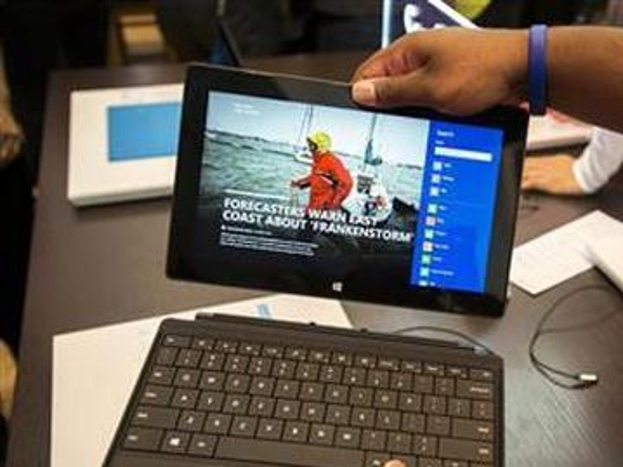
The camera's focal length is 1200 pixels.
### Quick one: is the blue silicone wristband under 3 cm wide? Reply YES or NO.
YES

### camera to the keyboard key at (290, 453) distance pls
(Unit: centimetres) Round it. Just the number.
85

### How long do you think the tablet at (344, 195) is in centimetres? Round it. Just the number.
26

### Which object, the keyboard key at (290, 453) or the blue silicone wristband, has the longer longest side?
keyboard key

